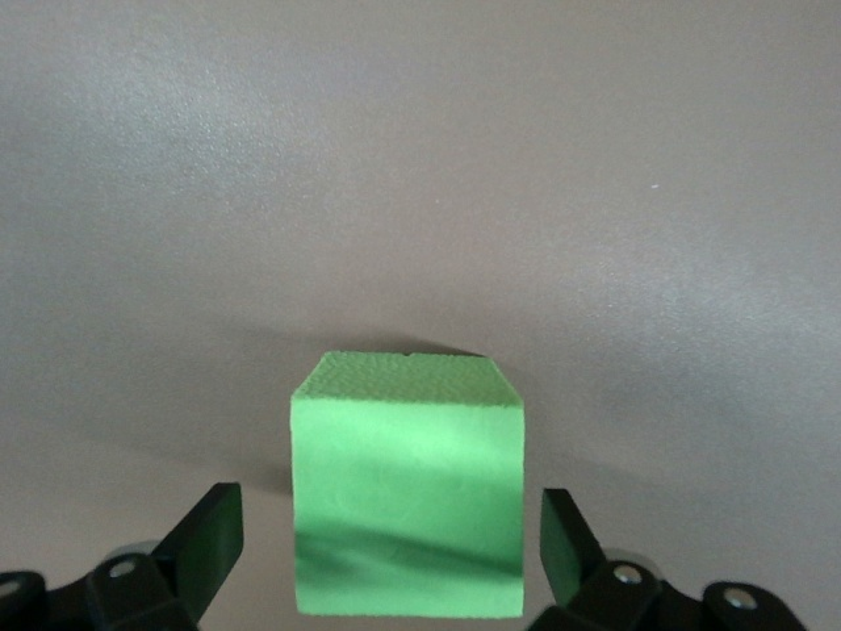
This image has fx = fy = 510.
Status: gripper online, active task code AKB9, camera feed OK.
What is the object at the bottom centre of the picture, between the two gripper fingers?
It is a green block that looks like foam.
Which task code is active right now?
AKB9
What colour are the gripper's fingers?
Black
State the lateral offset of the green block at 406,506 with respect to the gripper tips. In cm, please.
right by 0.6 cm
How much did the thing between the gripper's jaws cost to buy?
Can't tell from the photo
In the gripper's own frame, what's the up/down move from the current aim to the green block at 406,506? In cm, please.
up by 1.7 cm
